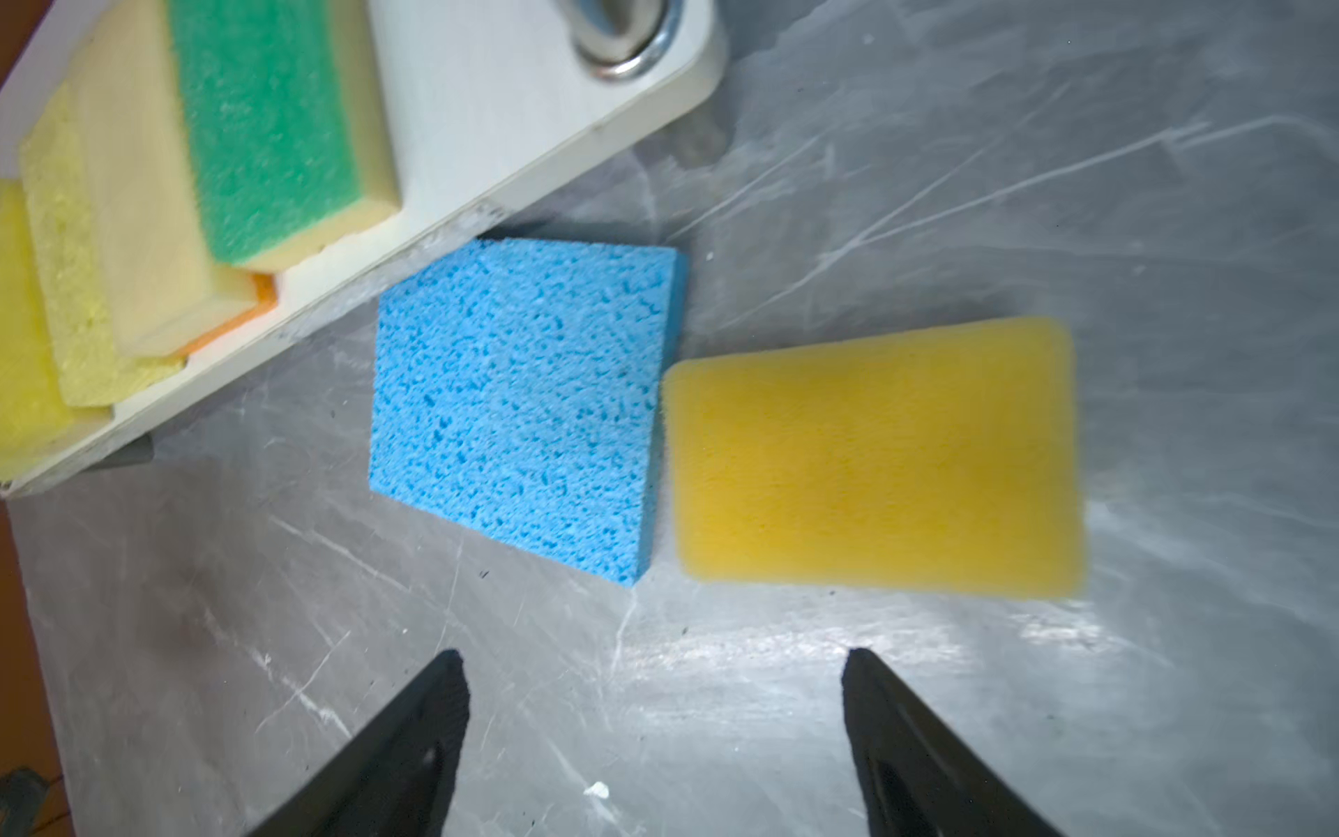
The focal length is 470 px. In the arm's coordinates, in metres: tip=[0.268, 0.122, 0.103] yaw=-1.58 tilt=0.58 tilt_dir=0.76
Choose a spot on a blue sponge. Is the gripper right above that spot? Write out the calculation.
Blue sponge: at (527, 335)
Going straight down, the gripper lands at: (733, 554)
Gap right in the picture ~ -0.090 m
Gap up in the picture ~ 0.071 m
Picture right, in the arm's axes = (cos(yaw), sin(yaw)) = (cos(-1.58), sin(-1.58)) = (-0.009, -1.000)
Picture up, in the arm's axes = (-sin(yaw), cos(yaw)) = (1.000, -0.009)
Move = gap right * picture right + gap up * picture up = -0.090 * (-0.009, -1.000) + 0.071 * (1.000, -0.009) = (0.072, 0.089) m
Target = tip + move = (0.268, 0.122) + (0.072, 0.089) = (0.340, 0.211) m
Distance to move = sqrt(0.072**2 + 0.089**2) = 0.114 m
Lined up (within 0.02 m)? 0.114 >= 0.02, so no
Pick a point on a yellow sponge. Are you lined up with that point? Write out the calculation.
Yellow sponge: at (876, 460)
Going straight down, the gripper lands at: (733, 554)
Gap right in the picture ~ 0.043 m
Gap up in the picture ~ 0.033 m
Picture right, in the arm's axes = (cos(yaw), sin(yaw)) = (cos(-1.58), sin(-1.58)) = (-0.009, -1.000)
Picture up, in the arm's axes = (-sin(yaw), cos(yaw)) = (1.000, -0.009)
Move = gap right * picture right + gap up * picture up = 0.043 * (-0.009, -1.000) + 0.033 * (1.000, -0.009) = (0.033, -0.043) m
Target = tip + move = (0.268, 0.122) + (0.033, -0.043) = (0.301, 0.079) m
Distance to move = sqrt(0.033**2 + (-0.043)**2) = 0.054 m
Lined up (within 0.02 m)? 0.054 >= 0.02, so no
